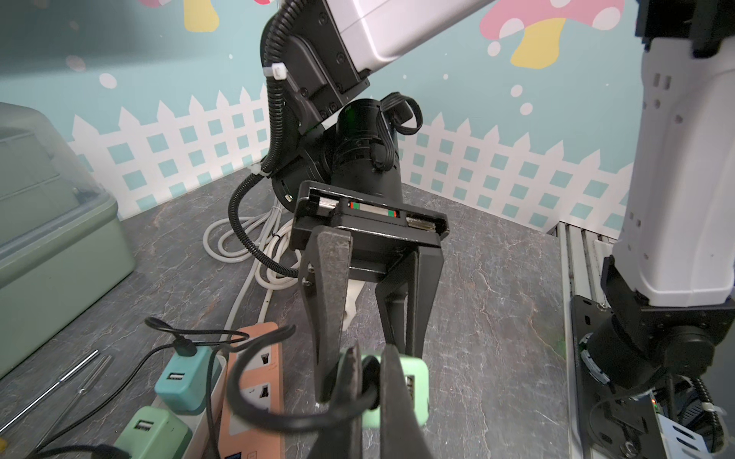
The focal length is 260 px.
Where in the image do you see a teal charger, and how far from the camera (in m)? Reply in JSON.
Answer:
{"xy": [183, 381], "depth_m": 0.204}

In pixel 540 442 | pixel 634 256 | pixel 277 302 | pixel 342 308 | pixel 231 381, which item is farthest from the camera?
pixel 277 302

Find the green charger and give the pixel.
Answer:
[415,393]

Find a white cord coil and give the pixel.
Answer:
(238, 246)

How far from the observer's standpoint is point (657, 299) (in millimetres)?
227

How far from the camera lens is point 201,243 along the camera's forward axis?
429 mm

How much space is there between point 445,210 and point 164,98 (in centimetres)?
60.0

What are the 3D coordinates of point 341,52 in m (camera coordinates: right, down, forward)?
(-0.018, -0.098, 0.157)

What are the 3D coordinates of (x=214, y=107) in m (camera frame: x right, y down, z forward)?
(-0.354, -0.245, 0.581)

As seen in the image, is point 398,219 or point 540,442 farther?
point 540,442

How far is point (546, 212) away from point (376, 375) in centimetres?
61.6

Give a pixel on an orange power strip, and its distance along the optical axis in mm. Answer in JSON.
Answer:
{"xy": [255, 378], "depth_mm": 250}

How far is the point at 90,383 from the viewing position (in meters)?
0.260

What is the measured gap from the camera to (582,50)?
41.8 cm

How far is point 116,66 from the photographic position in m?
0.423

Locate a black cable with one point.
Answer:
[255, 413]

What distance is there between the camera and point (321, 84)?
16.6 centimetres

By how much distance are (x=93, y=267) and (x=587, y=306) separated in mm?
660

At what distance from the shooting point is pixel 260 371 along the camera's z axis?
255 millimetres

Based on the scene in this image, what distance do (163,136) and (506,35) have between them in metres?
0.677

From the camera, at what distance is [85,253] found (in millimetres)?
297
